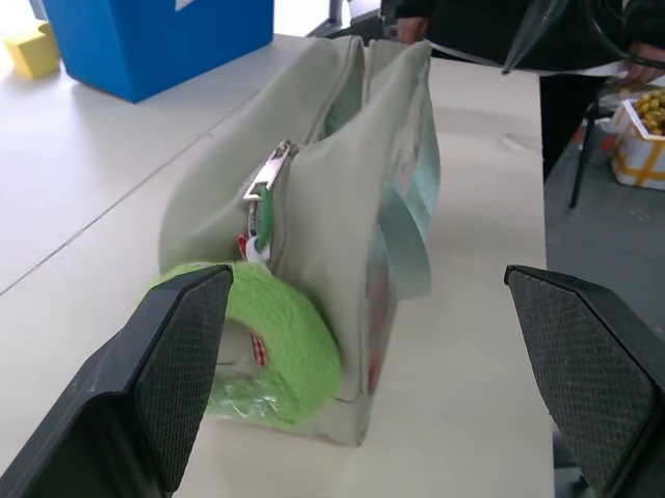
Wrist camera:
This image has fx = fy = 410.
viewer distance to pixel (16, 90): 55.0 centimeters
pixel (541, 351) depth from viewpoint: 8.7 centimeters
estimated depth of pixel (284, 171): 15.5 centimeters
